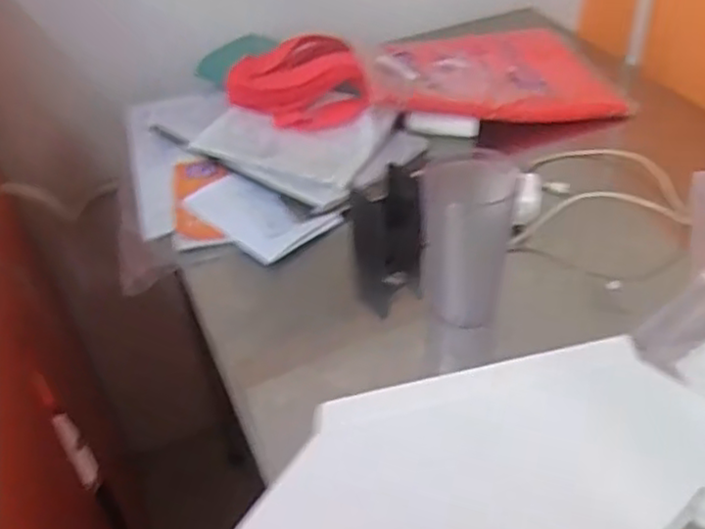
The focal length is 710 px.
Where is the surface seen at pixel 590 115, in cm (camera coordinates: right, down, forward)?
(30.5, -19.1, 91.0)

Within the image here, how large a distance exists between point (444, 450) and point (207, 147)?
0.583 meters

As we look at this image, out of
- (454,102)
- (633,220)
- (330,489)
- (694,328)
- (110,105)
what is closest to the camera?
(330,489)

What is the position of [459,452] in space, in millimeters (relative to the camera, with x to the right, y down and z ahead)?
(58, 101, 383)

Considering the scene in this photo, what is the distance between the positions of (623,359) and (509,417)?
6.7cm

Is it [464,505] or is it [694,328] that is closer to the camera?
[464,505]

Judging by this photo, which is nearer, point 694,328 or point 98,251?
point 694,328

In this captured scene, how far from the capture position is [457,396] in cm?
37.5

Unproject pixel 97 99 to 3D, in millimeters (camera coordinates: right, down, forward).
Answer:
(-382, -247, 1073)

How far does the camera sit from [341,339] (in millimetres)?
783

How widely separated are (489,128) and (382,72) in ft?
0.496

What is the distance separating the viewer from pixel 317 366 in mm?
784

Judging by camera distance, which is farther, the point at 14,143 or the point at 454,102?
the point at 14,143

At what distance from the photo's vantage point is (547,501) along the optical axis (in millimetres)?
391

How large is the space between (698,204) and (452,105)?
0.974 ft

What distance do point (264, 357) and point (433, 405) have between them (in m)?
0.416

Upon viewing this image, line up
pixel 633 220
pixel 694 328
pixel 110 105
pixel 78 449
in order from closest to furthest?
pixel 694 328, pixel 633 220, pixel 78 449, pixel 110 105

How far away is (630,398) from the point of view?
379 mm

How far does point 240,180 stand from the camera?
2.694 ft

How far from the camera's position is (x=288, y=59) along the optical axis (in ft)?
3.021

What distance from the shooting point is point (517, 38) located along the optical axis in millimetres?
1061

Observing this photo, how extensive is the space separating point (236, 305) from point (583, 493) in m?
0.443

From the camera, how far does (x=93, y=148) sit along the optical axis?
1.092 m
